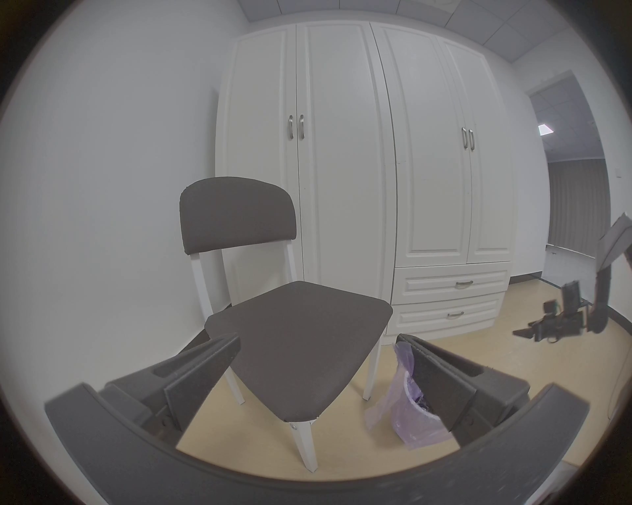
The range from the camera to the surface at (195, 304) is 79.7 cm.
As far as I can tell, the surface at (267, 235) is 53.5 cm from the camera.
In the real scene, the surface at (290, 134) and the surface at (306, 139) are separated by 7.3 cm, point to point.
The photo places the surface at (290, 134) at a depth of 61.6 cm.
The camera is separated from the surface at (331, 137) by 60.9 cm.
